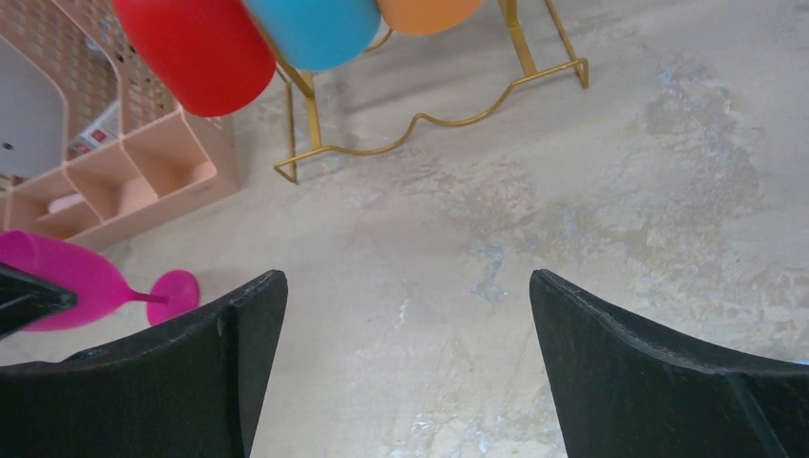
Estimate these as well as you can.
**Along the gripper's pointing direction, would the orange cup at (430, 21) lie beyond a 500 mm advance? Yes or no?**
No.

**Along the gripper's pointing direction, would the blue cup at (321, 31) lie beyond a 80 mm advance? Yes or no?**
Yes.

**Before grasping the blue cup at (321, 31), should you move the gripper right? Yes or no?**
No.

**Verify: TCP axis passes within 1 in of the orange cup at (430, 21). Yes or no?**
Yes.

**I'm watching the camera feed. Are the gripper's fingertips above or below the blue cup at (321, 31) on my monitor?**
Below.

